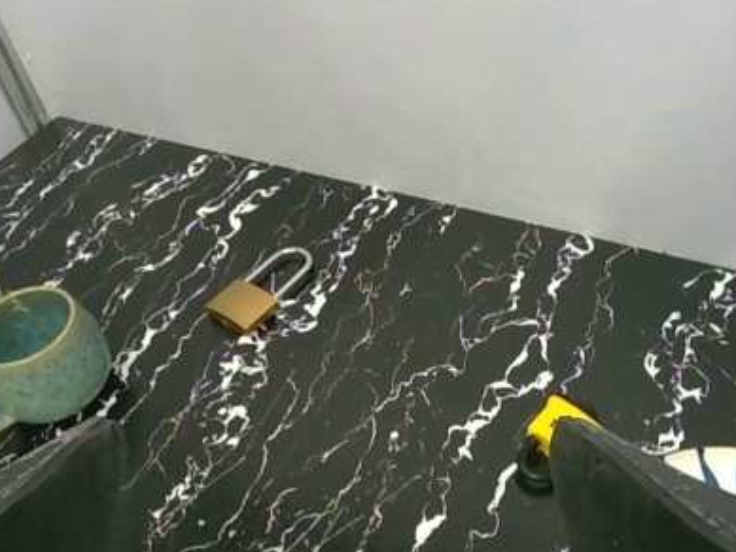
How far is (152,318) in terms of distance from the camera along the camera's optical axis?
71.0 centimetres

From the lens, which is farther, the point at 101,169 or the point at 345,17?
the point at 101,169

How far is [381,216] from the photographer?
783 mm

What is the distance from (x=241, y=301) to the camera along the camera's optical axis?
692mm

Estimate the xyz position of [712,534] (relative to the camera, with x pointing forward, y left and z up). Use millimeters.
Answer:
(85, -40, -30)

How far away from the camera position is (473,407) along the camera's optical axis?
59.4 cm

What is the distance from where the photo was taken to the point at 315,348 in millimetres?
660

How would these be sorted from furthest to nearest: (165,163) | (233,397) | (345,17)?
(165,163) → (345,17) → (233,397)

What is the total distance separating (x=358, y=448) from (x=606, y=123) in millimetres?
343

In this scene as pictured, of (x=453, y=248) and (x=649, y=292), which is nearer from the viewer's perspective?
(x=649, y=292)

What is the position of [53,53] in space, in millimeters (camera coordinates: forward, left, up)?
(929, 392, 276)

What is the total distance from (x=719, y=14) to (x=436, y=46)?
229 millimetres

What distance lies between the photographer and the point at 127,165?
912 millimetres

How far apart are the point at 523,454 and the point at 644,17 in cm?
33.9

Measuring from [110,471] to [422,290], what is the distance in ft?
1.869

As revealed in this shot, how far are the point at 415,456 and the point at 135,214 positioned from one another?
453 mm

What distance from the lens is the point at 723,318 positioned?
2.078 ft

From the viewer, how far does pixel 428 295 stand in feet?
2.273

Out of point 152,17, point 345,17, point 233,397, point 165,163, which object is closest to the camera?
point 233,397

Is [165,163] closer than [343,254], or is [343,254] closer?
[343,254]

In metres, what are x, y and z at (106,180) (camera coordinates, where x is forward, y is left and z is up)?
(0.893, 0.315, 0.114)

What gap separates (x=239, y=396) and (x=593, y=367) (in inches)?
11.70

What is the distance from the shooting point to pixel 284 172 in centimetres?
86.1
